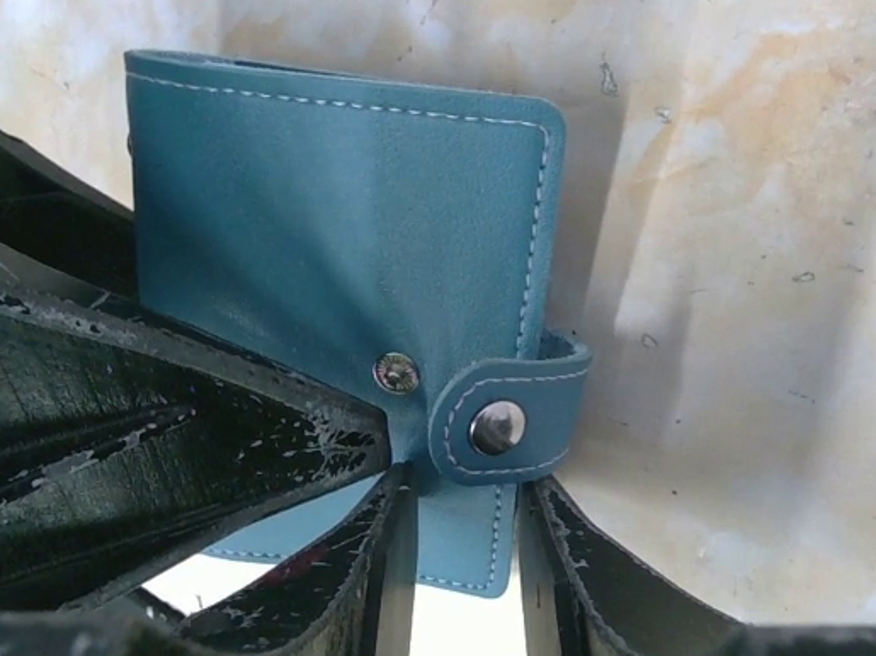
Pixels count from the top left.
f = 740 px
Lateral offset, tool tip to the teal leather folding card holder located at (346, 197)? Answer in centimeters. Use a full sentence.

Taken left-right from the claw, the teal leather folding card holder located at (346, 197) is located 2.0cm to the left.

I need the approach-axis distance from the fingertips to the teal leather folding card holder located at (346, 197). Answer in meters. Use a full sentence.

Moving straight along its axis, the tool tip reaches the level of the teal leather folding card holder located at (346, 197) after 0.021m.

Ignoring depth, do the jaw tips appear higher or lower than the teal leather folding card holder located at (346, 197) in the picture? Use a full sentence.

In the picture, the jaw tips appear lower than the teal leather folding card holder located at (346, 197).

